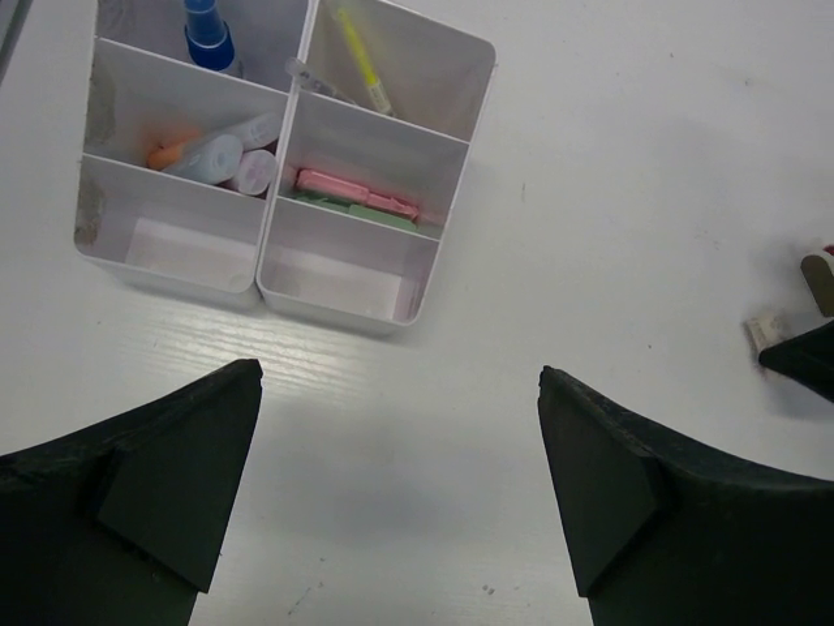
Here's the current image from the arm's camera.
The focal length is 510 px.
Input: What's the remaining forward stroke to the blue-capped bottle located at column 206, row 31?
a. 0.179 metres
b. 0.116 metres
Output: a.
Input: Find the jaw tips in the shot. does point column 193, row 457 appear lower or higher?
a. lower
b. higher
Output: a.
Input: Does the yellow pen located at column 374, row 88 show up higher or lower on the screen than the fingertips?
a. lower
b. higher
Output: b.
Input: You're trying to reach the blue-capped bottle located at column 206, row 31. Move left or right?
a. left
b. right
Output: a.
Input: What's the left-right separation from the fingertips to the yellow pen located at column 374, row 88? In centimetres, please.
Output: left: 2.0 centimetres
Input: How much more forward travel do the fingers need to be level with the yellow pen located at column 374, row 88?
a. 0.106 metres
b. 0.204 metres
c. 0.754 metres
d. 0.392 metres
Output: b.
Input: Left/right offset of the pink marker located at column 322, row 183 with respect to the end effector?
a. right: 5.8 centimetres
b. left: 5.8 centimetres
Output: b.
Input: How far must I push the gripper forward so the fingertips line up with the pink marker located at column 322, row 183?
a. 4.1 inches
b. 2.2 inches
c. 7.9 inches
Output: c.
